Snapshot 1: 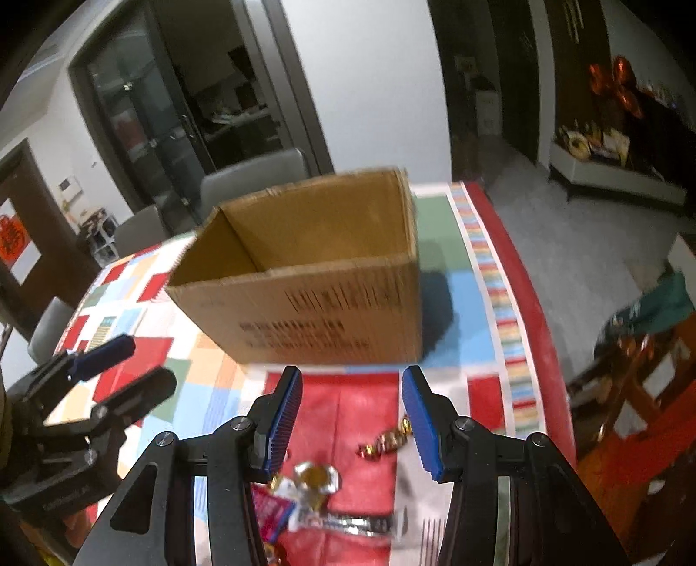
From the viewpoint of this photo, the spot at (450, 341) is 285mm away.
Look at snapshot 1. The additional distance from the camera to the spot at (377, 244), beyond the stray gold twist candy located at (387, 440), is 115mm.
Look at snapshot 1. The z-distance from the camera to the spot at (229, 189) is 650mm.
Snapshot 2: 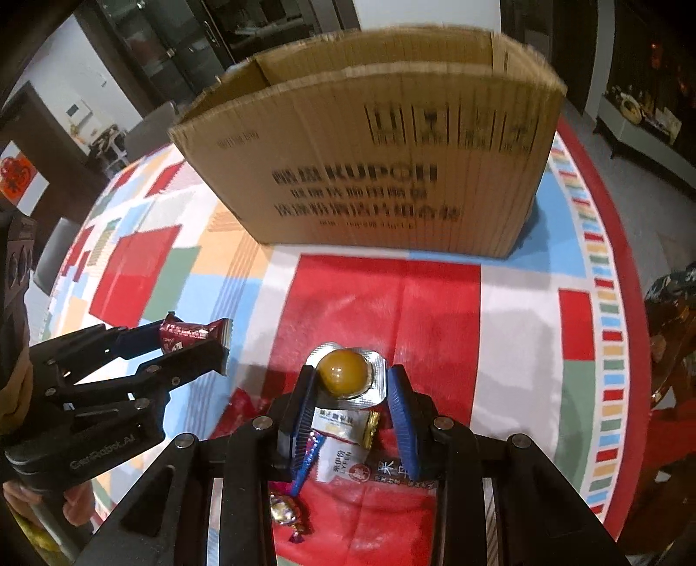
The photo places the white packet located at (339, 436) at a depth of 163mm.
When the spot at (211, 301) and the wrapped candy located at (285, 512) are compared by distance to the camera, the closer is the wrapped candy located at (285, 512).
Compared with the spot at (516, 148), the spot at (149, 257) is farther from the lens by 222mm.
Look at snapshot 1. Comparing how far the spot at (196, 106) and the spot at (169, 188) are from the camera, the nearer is the spot at (169, 188).
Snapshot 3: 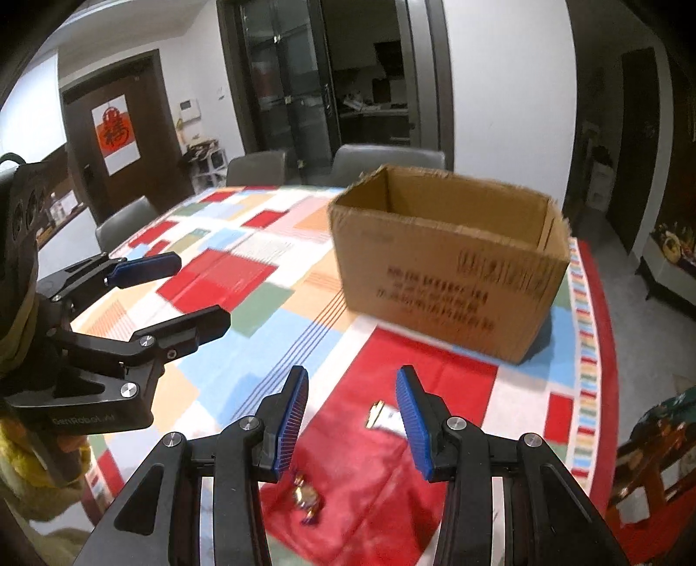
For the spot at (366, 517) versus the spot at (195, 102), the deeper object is the spot at (195, 102).
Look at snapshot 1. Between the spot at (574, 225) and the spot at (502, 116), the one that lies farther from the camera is the spot at (502, 116).
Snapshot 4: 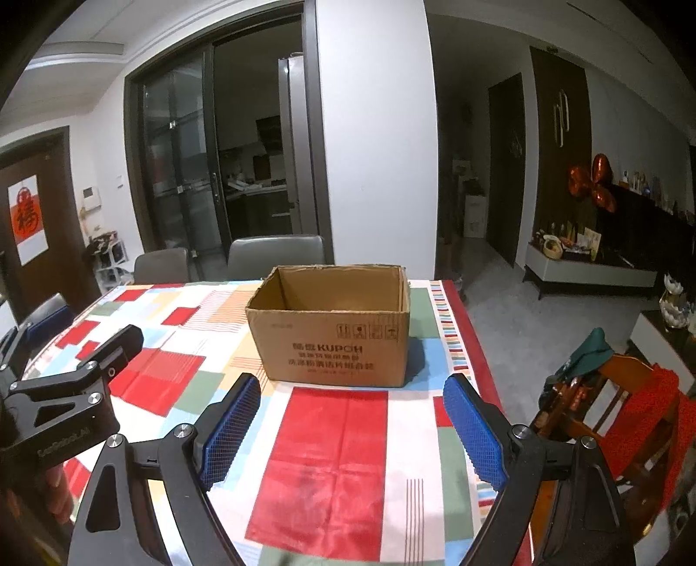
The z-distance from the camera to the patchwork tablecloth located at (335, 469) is 301mm.
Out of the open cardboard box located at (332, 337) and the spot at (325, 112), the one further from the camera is the spot at (325, 112).
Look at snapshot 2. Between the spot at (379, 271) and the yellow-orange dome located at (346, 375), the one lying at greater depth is the spot at (379, 271).
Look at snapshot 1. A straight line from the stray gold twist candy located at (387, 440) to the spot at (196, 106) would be 4250mm long.
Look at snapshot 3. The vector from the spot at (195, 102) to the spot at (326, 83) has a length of 1390mm.
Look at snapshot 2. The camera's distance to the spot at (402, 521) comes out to 137mm.
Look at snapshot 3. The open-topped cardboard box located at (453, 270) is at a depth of 228mm.
